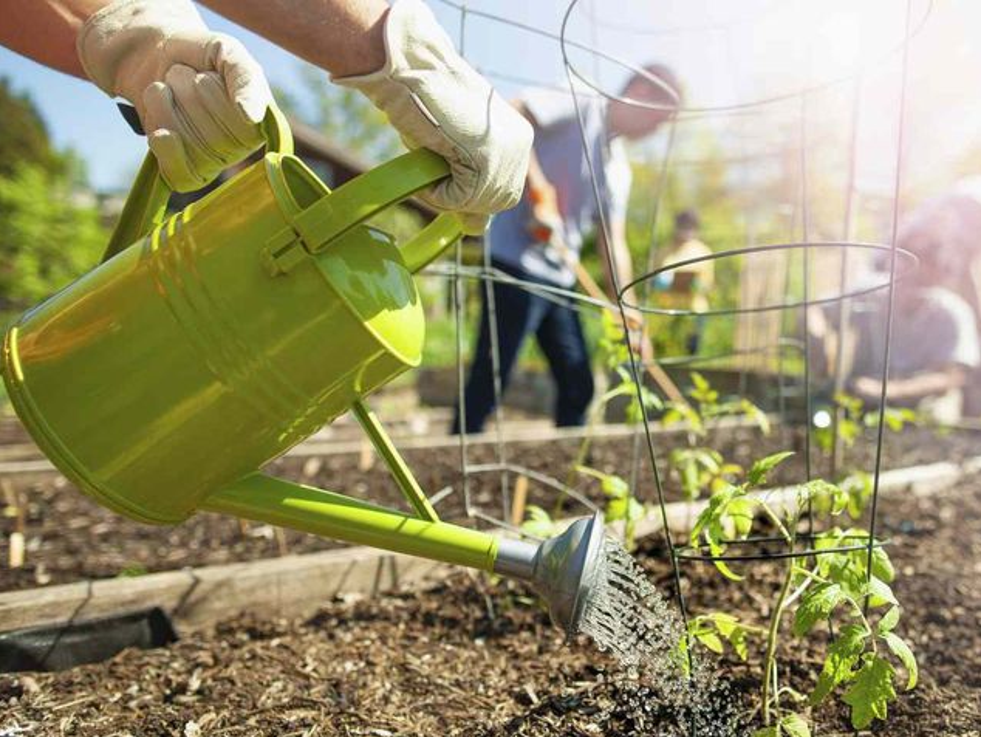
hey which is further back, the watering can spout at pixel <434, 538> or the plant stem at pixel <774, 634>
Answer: plant stem
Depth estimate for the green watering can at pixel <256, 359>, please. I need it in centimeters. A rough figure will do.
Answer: 52
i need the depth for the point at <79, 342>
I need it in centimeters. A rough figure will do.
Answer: 53
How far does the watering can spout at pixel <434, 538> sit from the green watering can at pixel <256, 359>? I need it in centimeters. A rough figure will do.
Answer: 16
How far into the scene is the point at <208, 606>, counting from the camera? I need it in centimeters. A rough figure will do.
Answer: 87
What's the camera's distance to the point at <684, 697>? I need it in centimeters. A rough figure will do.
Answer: 70
